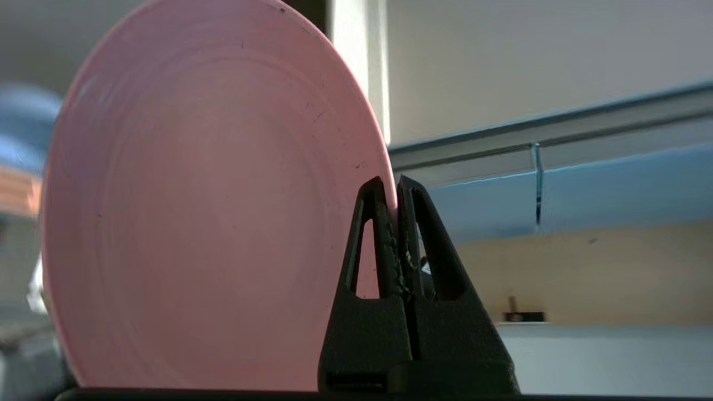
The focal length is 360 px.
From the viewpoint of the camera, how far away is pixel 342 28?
0.720m

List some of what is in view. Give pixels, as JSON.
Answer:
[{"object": "pink plate", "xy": [212, 211]}]
